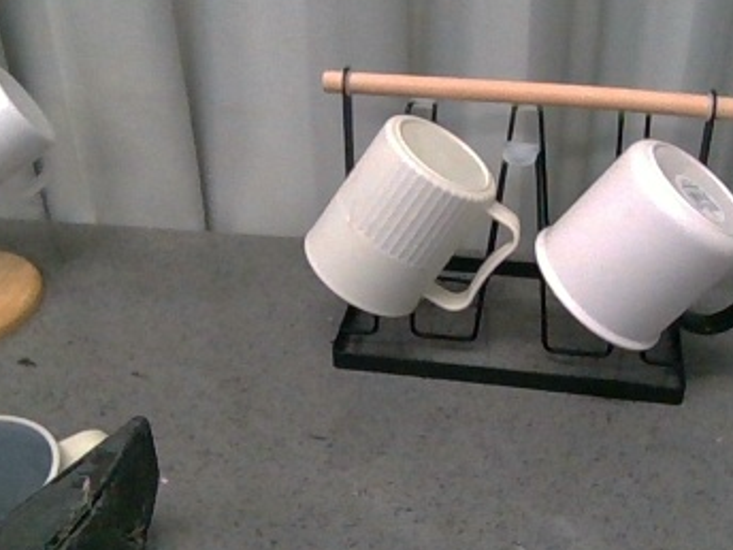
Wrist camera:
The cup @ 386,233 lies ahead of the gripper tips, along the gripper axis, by 34.7 centimetres.
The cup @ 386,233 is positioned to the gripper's left.
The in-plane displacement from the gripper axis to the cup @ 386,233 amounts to 2.8 centimetres left and 16.5 centimetres down.
